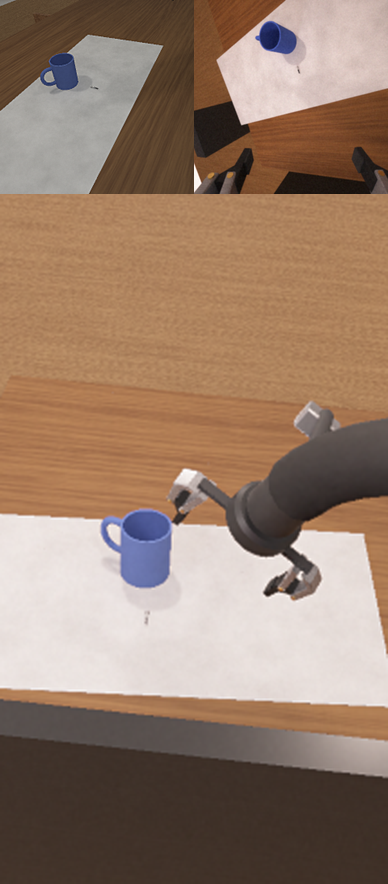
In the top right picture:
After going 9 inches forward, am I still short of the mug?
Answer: Yes
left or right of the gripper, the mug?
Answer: Left
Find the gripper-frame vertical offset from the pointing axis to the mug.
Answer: 4.7 inches up
